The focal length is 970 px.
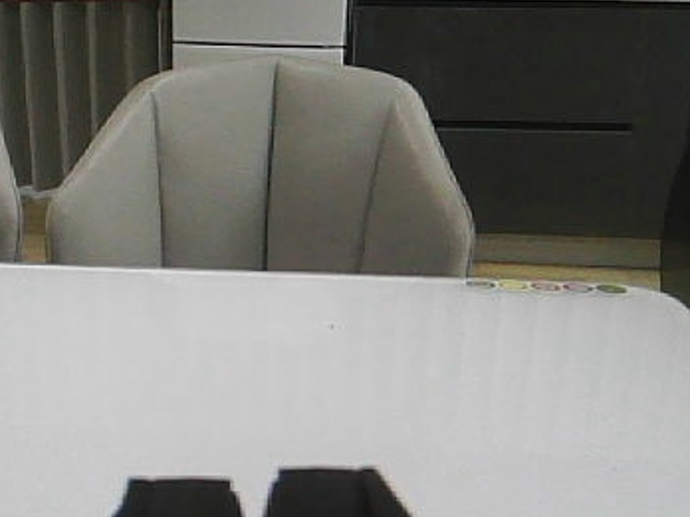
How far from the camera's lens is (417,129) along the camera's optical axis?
1114mm

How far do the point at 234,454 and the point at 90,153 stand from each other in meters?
0.645

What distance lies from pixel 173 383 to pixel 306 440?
0.385 feet

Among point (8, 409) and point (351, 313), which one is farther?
point (351, 313)

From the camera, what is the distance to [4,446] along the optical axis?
551 millimetres

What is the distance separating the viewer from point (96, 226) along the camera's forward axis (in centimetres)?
109.1

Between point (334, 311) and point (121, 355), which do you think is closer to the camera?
point (121, 355)

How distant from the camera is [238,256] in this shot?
3.853 feet

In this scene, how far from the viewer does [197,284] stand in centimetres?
84.8

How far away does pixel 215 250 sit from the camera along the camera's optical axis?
1.166 m

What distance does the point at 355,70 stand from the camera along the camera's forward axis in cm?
119.3

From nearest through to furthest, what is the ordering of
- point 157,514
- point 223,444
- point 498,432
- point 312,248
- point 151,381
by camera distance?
point 157,514, point 223,444, point 498,432, point 151,381, point 312,248

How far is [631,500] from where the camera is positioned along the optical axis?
545 mm

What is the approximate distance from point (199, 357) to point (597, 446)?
27.2 centimetres

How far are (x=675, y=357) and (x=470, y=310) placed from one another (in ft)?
0.510

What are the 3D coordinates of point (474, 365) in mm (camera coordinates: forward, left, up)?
(709, -91, -76)

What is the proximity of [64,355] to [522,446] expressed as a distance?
320 mm

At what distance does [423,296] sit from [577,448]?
10.52 inches

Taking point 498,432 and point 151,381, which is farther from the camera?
point 151,381

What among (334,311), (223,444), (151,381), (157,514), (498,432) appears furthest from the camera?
(334,311)

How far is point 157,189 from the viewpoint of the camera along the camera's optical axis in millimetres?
1146

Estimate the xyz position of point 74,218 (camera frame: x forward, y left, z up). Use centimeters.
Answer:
(107.6, 30.4, 4.5)

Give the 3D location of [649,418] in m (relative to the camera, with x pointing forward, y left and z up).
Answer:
(0.644, -0.190, -0.101)
